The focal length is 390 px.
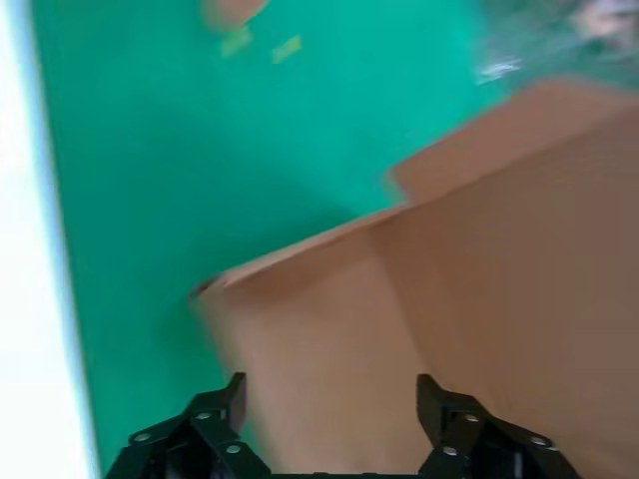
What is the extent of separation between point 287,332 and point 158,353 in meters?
0.087

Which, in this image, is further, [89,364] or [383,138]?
[383,138]

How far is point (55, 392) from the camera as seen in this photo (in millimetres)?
208

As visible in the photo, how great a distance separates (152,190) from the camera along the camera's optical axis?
26.2cm

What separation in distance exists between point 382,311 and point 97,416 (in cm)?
21.5

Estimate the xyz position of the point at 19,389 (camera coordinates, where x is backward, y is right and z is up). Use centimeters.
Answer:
(-20.1, -15.7, -7.7)

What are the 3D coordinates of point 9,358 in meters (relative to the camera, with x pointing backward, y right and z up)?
(-0.202, -0.163, -0.062)

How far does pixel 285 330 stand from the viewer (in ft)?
0.919

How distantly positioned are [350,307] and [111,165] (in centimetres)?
20.1

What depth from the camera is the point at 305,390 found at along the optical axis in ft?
0.904

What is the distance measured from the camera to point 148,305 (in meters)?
0.241

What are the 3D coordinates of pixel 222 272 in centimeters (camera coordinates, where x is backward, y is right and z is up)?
(-27.2, -6.9, -2.2)

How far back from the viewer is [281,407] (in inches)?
10.36

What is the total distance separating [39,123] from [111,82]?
0.054 meters

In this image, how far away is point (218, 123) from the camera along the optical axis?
11.94 inches

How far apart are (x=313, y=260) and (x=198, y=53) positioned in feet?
0.622

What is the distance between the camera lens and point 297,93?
0.357m

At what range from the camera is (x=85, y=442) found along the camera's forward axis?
0.209 meters

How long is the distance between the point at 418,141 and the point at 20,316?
0.382 meters

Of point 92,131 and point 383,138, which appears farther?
point 383,138

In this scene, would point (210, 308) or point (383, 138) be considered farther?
point (383, 138)
